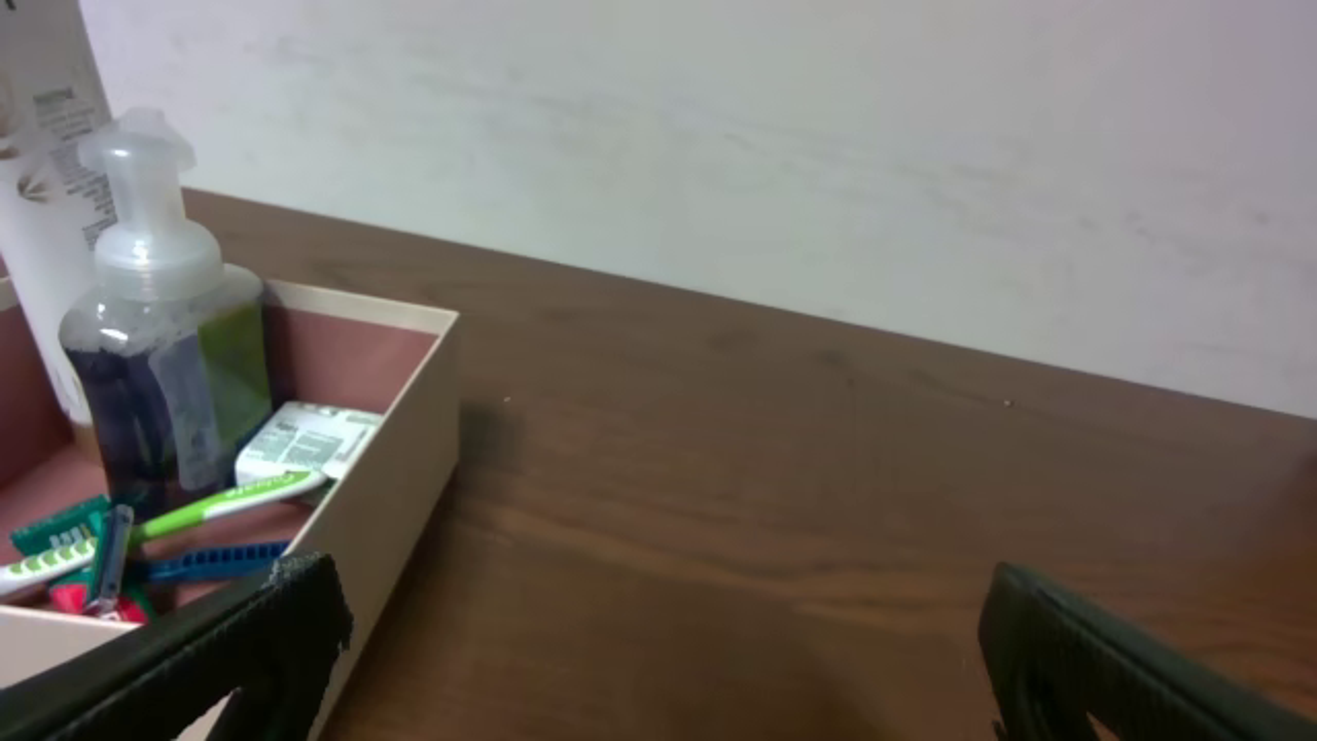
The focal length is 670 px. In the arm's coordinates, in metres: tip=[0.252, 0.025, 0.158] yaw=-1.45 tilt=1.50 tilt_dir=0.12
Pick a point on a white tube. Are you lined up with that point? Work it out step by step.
White tube: pixel (56, 206)
Where the gripper would land if lowered straight down: below the picture
Error right in the picture ≈ -0.236 m
Error up in the picture ≈ 0.190 m
Picture right, in the arm's axes = (cos(yaw), sin(yaw)) = (cos(-1.45), sin(-1.45)) = (0.121, -0.993)
Picture up, in the arm's axes = (-sin(yaw), cos(yaw)) = (0.993, 0.121)
Move = error right * picture right + error up * picture up = -0.236 * (0.121, -0.993) + 0.190 * (0.993, 0.121) = (0.160, 0.257) m
New position = tip + move = (0.252, 0.025) + (0.160, 0.257) = (0.412, 0.282) m
Length of the move = sqrt(0.160^2 + 0.257^2) = 0.303 m
Lined up (within 0.02 m)? 0.303 >= 0.02, so no
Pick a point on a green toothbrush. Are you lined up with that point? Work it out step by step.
Green toothbrush: pixel (29, 573)
Where the gripper would land if lowered straight down: below the picture
Error right in the picture ≈ -0.222 m
Error up in the picture ≈ 0.113 m
Picture right, in the arm's axes = (cos(yaw), sin(yaw)) = (cos(-1.45), sin(-1.45)) = (0.121, -0.993)
Picture up, in the arm's axes = (-sin(yaw), cos(yaw)) = (0.993, 0.121)
Move = error right * picture right + error up * picture up = -0.222 * (0.121, -0.993) + 0.113 * (0.993, 0.121) = (0.085, 0.234) m
New position = tip + move = (0.252, 0.025) + (0.085, 0.234) = (0.337, 0.259) m
Length of the move = sqrt(0.085^2 + 0.234^2) = 0.249 m
Lined up (within 0.02 m)? 0.249 >= 0.02, so no
